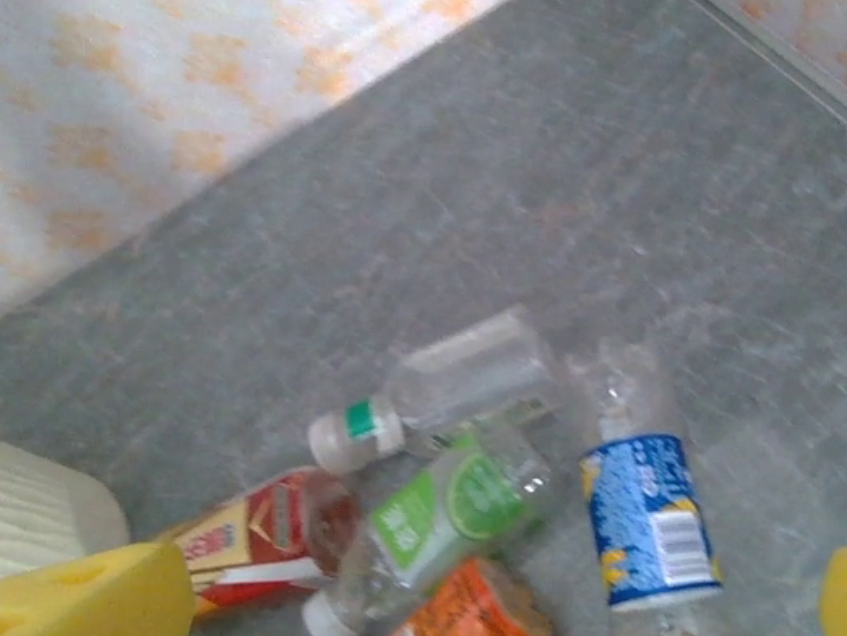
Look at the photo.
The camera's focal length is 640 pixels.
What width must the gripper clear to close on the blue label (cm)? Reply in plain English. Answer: The blue label is roughly 5.3 cm across.
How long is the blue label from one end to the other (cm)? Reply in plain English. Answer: The estimate for the length of the blue label is 7.4 cm.
